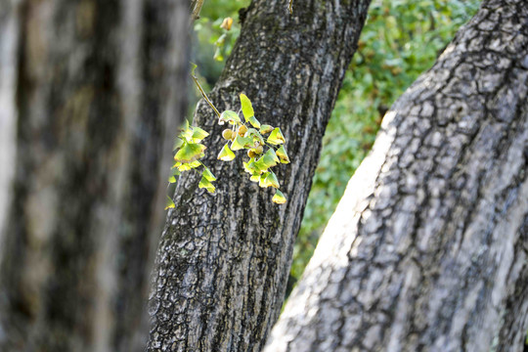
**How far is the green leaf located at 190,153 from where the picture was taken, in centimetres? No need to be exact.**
Its depth is about 130 centimetres.

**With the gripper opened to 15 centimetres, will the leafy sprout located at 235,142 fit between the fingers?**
No

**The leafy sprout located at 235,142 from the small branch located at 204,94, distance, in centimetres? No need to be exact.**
They're about 16 centimetres apart.

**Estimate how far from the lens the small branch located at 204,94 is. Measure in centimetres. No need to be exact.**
140 centimetres from the camera.

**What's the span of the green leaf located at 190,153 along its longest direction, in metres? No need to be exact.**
Somewhere around 0.06 metres.

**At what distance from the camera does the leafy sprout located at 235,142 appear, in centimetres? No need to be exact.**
128 centimetres or so.

